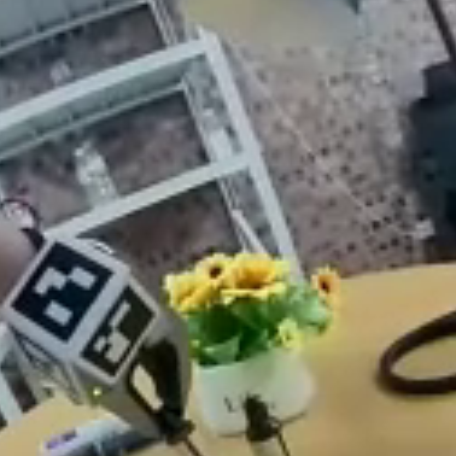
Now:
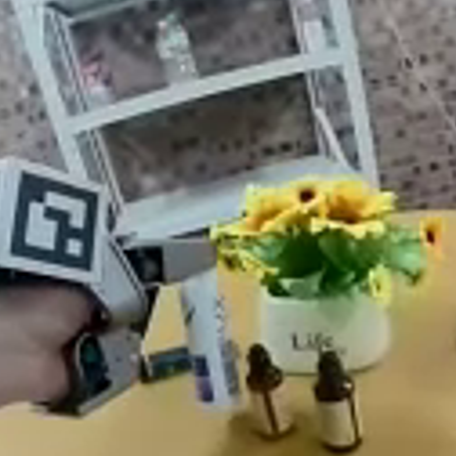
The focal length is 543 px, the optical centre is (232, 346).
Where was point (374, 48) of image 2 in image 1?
[278, 148]
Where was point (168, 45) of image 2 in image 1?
[87, 171]
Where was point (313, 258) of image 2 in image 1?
[229, 325]
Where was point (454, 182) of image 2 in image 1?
[373, 258]
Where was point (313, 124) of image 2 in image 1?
[233, 227]
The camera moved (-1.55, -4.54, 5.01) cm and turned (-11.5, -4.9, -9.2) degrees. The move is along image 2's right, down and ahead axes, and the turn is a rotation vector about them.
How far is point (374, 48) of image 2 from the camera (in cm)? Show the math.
Match in image 1: (278, 148)
Lens distortion: too large to triangulate
Depth by eye ≈ 219.7 cm
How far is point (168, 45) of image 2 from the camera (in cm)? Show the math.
Match in image 1: (87, 171)
Lens distortion: too large to triangulate
Depth by eye ≈ 170.4 cm
